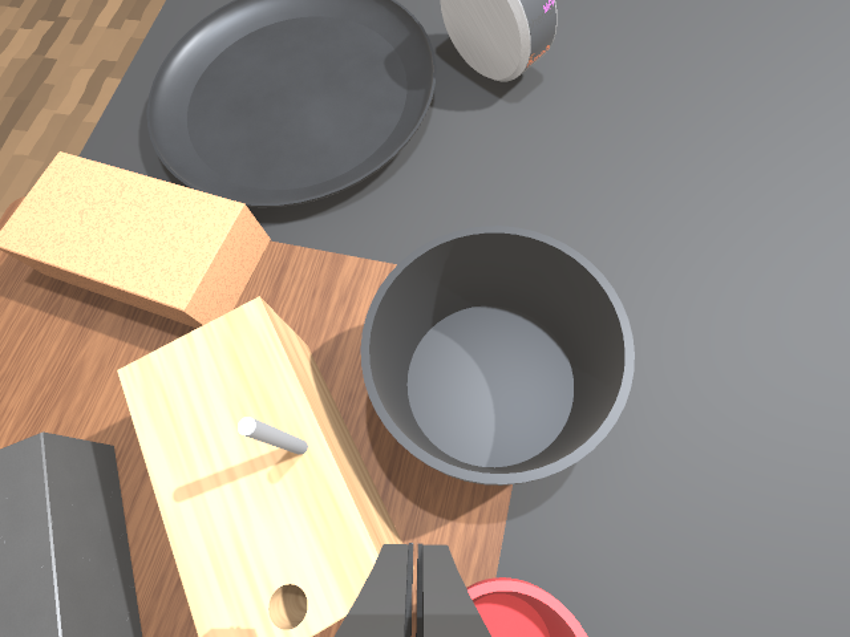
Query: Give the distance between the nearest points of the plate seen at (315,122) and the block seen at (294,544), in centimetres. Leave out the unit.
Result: 9.5
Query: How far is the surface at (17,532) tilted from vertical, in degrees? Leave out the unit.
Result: 90
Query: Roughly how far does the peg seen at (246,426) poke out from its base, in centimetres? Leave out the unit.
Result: 5.6
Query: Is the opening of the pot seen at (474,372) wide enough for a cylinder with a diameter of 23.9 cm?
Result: Nope.
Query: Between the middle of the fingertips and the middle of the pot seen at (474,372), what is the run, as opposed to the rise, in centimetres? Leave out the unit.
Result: 8.8
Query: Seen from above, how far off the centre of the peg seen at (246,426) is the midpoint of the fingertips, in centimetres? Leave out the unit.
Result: 7.1
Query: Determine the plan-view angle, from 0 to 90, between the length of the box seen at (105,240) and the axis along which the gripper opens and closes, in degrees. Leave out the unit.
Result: 19
